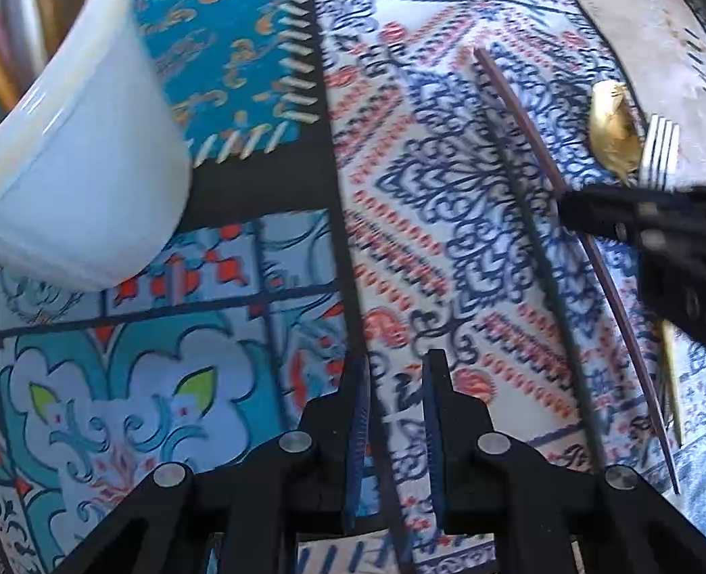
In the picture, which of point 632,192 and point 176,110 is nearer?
point 632,192

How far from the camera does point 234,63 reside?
163 mm

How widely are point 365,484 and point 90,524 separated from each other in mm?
115

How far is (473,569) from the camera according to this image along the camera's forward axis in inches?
5.06

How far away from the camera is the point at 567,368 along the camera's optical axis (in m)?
0.15

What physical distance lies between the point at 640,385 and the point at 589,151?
0.366 feet

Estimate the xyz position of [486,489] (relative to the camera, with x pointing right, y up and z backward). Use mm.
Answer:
(24, -39, -69)

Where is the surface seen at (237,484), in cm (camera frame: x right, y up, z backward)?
(-2.4, -3.9, -7.4)

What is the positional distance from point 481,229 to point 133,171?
125mm

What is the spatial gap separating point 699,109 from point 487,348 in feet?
0.74

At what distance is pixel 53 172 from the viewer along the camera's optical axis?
0.07 m

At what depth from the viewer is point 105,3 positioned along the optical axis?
0.06 m

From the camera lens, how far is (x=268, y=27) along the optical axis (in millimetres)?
169

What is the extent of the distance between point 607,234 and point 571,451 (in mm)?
86

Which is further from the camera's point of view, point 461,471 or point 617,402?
point 617,402

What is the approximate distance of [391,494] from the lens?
0.439ft

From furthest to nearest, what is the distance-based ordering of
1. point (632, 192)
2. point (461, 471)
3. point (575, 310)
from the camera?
1. point (575, 310)
2. point (632, 192)
3. point (461, 471)

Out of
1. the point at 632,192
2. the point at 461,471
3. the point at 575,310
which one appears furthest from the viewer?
the point at 575,310

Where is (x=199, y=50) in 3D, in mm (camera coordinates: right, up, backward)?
(-76, 109, -164)

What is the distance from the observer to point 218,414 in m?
0.14

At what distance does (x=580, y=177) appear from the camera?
16.3cm

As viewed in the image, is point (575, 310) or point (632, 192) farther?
point (575, 310)

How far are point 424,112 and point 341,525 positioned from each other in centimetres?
15.5
